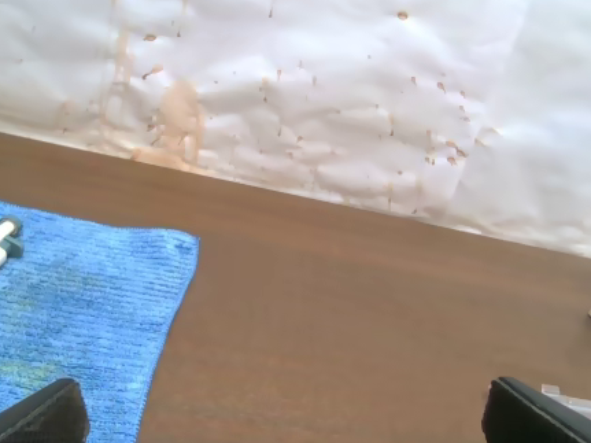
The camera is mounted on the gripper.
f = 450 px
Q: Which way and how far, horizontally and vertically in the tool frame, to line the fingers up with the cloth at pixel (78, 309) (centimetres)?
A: 16.1 centimetres left, then 12.1 centimetres down
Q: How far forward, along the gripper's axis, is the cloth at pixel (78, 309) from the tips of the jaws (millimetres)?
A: about 196 millimetres
